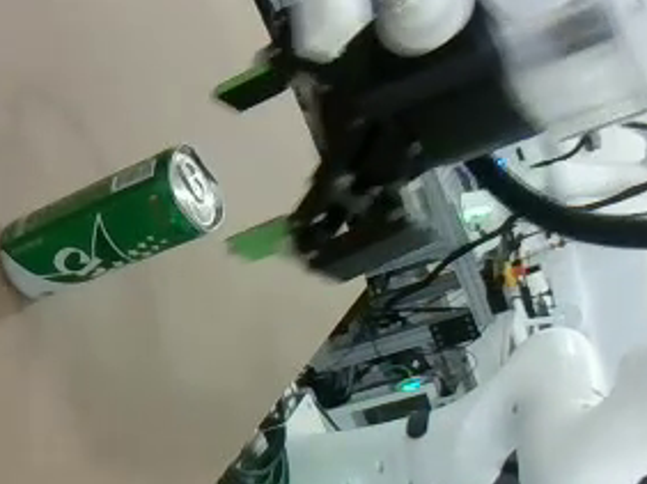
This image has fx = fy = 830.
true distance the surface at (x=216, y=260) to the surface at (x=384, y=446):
343 mm
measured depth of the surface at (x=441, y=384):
2782 mm
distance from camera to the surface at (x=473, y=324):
2603 mm
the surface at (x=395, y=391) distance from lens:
2833 mm
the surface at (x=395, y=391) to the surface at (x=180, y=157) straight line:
2473 mm
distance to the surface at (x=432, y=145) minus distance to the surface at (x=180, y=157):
-63 mm
